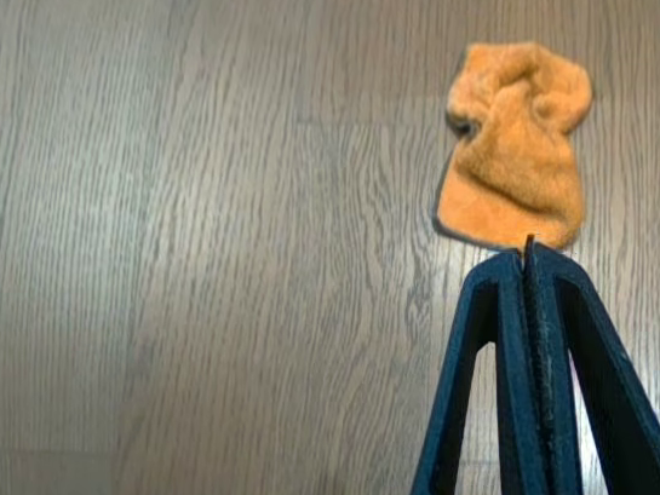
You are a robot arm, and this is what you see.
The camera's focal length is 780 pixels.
**what depth is point [108, 481] at**
Around 65.8 cm.

**Please tell me the depth of the cloth at [518, 159] as seen from the camera.**
Around 64.0 cm.

**What's the camera's distance to point [168, 315]?**
Around 69.0 cm.

